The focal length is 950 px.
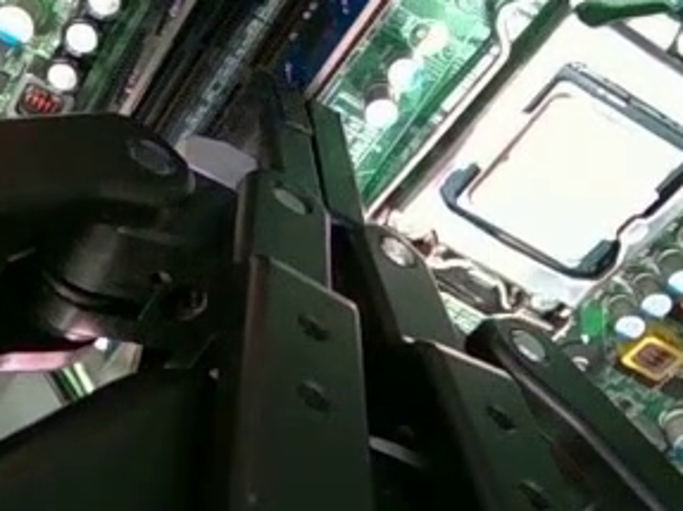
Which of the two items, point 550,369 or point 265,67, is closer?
point 550,369

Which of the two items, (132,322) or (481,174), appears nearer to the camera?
(132,322)

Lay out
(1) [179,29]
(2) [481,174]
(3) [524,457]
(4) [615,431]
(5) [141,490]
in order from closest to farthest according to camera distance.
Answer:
(5) [141,490] < (3) [524,457] < (4) [615,431] < (1) [179,29] < (2) [481,174]

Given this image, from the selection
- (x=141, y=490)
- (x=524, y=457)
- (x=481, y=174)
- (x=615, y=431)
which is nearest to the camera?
(x=141, y=490)

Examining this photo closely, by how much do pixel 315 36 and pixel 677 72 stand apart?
0.066 metres

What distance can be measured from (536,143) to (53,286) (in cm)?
10.8

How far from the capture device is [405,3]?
0.174 m

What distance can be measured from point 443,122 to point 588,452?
85 millimetres

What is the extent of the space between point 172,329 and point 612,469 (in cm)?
5.4

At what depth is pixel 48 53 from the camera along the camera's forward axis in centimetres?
17.6

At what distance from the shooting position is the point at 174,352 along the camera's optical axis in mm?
112

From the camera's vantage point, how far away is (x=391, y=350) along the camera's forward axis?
0.113 m

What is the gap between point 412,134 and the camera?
18.9cm

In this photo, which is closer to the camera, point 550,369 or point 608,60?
point 550,369

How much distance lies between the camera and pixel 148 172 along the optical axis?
114 millimetres

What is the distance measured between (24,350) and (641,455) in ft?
0.244

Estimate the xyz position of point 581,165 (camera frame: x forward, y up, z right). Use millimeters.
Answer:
(190, 18, 46)

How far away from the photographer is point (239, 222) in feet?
0.391

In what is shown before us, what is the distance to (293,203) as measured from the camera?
0.129 m

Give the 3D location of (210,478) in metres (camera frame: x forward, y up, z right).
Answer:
(0.076, -0.018, -0.011)

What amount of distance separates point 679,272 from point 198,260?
12.3 centimetres

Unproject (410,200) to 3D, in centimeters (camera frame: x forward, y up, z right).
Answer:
(19.5, 1.1, 1.3)

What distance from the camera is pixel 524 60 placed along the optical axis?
17.8 centimetres
